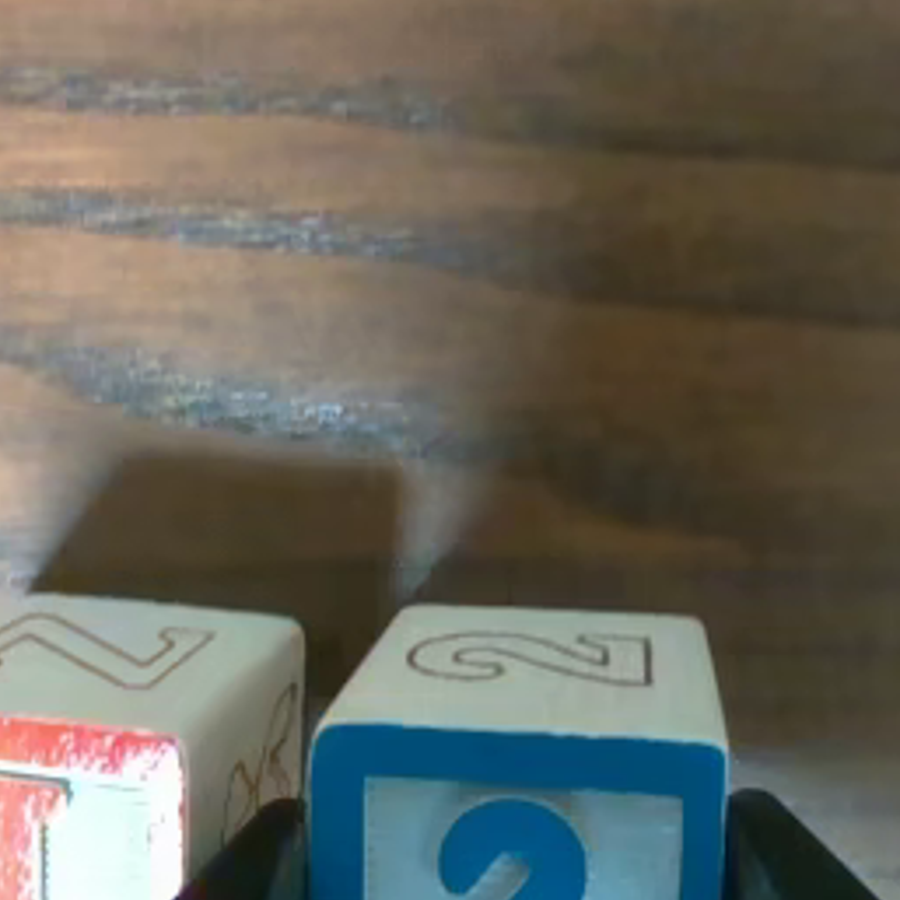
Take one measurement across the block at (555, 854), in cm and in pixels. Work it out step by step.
True size ~ 2.9 cm
Edges: (314, 846), (720, 861)
Size in the image = sqrt((720 - 314)**2 + (861 - 846)**2) = 406 px
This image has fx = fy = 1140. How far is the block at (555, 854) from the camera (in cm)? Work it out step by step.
Distance = focal length * true size / size in the image = 1140 * 2.9 / 406 = 8.1 cm
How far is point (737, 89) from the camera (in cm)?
10.0
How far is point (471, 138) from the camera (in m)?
0.10
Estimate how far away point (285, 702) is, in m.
0.10
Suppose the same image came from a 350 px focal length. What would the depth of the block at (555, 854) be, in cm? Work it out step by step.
Distance = focal length * true size / size in the image = 350 * 2.9 / 406 = 2.5 cm
